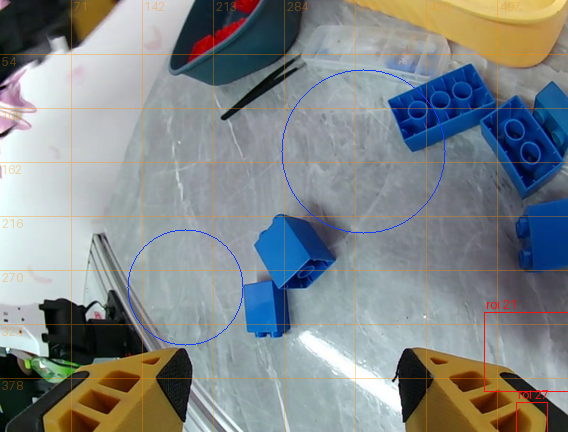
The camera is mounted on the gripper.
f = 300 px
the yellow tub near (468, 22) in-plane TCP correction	Right: 100 mm; up: 130 mm
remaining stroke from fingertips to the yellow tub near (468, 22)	99 mm
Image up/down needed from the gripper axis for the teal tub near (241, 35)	Up
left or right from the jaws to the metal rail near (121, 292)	Left
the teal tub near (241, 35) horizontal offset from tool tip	Left: 46 mm
